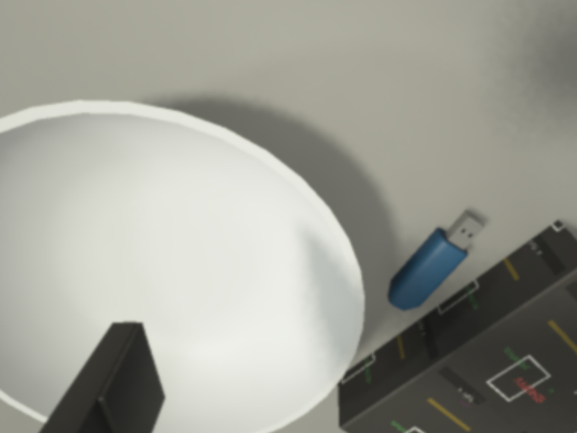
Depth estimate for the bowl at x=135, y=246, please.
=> About 182 millimeters
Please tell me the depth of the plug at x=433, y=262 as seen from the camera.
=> About 168 millimeters
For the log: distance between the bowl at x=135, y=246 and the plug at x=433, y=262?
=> About 110 millimeters
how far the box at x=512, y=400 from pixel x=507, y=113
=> About 115 millimeters
